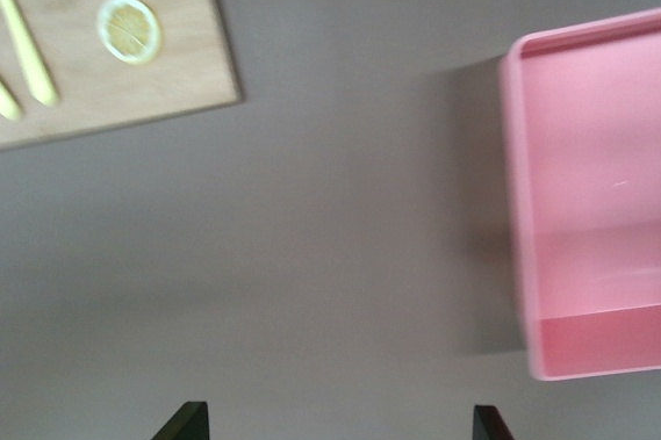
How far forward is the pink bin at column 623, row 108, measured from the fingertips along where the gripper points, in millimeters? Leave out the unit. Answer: 295
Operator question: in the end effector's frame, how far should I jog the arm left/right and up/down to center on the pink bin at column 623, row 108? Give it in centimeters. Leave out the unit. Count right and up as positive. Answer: [25.9, 16.6]
